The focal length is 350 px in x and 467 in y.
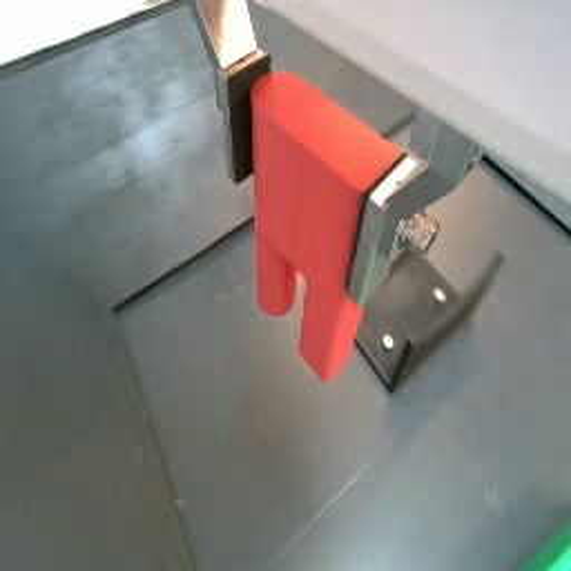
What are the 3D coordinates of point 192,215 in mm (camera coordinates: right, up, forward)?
(-101, 64, 411)

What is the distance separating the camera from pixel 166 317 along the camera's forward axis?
15.25 inches

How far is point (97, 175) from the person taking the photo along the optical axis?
372 millimetres

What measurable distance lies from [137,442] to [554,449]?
37.4cm

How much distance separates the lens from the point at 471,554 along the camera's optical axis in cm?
27.9

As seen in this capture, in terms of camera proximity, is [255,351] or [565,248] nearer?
[255,351]

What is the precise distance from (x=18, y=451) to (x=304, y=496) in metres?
0.217

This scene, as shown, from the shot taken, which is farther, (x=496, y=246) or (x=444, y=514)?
(x=496, y=246)

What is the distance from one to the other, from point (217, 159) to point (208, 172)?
17 mm

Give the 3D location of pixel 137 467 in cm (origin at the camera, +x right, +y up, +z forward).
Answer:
(-11.9, -11.3, 29.1)

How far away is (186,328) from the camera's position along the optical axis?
14.97 inches

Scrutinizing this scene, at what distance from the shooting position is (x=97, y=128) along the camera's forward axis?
0.372m

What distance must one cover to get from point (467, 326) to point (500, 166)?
0.209 metres

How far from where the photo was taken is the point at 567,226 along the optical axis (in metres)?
0.420

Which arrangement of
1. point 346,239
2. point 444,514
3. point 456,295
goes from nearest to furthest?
1. point 346,239
2. point 444,514
3. point 456,295

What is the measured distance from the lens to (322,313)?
16.6 centimetres

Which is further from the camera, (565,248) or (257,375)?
(565,248)

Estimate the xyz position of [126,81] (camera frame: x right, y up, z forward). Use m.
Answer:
(-0.169, 0.172, 0.384)

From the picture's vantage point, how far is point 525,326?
0.369m

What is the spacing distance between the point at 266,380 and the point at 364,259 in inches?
9.64

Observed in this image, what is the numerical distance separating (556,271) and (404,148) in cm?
22.0

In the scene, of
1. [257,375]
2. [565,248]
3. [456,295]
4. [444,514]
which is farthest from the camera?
[565,248]

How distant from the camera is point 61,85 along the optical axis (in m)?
0.365
